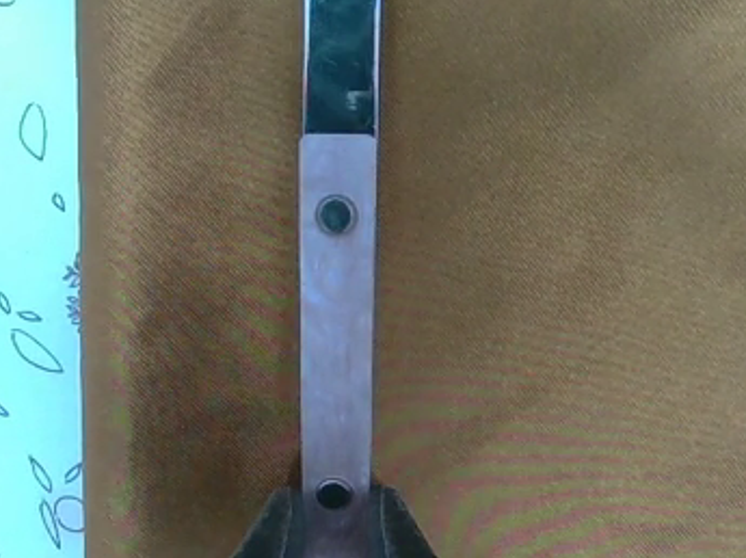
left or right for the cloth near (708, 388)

right

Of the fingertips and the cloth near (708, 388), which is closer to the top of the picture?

the cloth near (708, 388)

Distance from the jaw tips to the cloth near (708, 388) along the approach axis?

~0.010 metres

